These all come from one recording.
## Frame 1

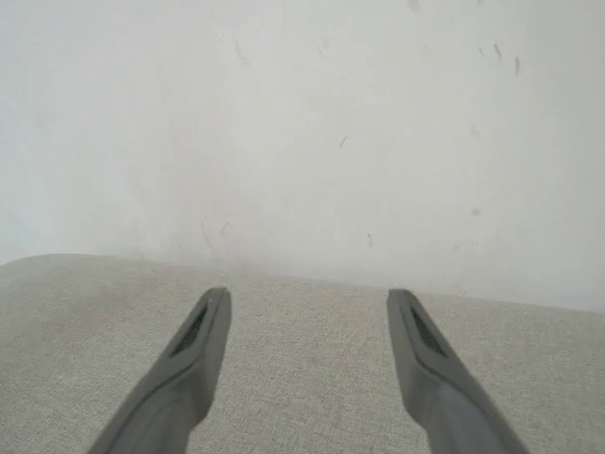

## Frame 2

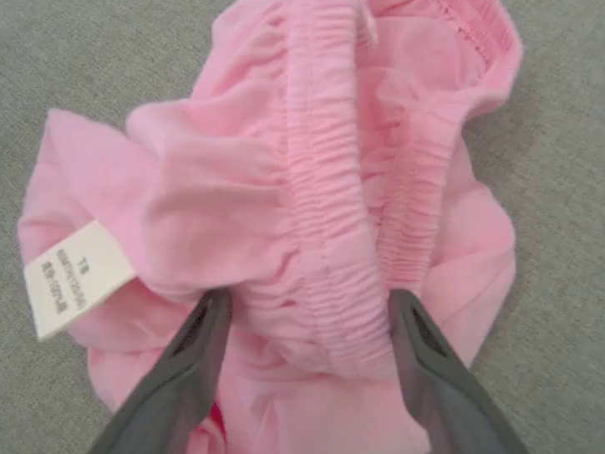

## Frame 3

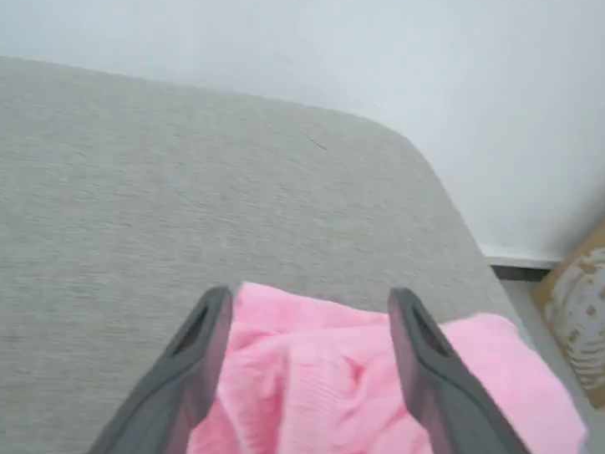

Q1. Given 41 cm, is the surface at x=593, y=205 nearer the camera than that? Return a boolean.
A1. False

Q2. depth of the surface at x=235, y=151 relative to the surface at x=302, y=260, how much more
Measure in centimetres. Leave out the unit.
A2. 7.3

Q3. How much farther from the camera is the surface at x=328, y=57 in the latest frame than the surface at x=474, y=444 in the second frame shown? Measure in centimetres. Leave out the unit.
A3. 42.9

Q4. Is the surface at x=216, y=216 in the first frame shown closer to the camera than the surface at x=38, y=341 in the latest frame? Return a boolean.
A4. False

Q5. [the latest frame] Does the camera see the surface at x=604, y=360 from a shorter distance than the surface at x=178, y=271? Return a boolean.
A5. False

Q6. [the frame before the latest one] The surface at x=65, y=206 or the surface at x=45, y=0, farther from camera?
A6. surface at x=45, y=0

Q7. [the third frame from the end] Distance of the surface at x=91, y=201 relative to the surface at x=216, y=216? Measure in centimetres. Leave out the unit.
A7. 26.2

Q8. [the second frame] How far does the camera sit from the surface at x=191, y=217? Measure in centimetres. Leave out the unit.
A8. 10.1

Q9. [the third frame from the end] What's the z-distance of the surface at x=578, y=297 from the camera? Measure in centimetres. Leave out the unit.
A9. 45.4

